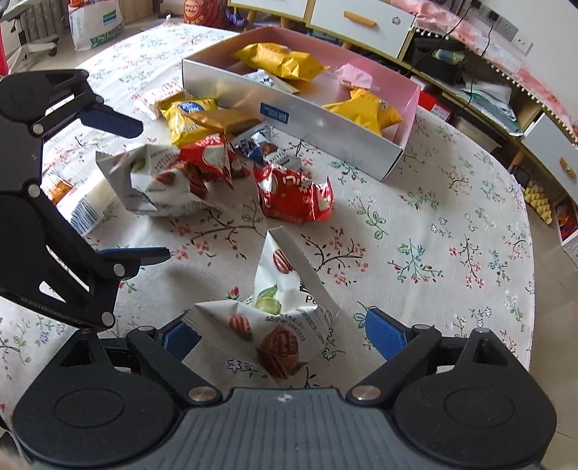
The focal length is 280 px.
1. In this photo, does pixel (151,210) lie less than 200 mm from the point the shot was taken from? (yes/no)
Yes
2. Straight-line distance, pixel (352,291) to pixel (159,125) (mm)?
248
3. From this vantage point, how far off is pixel (221,197) (mm)?
215
4. Pixel (159,125) closer than pixel (435,71)? (yes/no)
Yes
5. Pixel (352,291) is how far from the camera (mm)?
197
6. Along the viewing direction, how far away is pixel (461,334) (mm)?
194
7. Depth to pixel (344,248), please. I need it in mm.
214
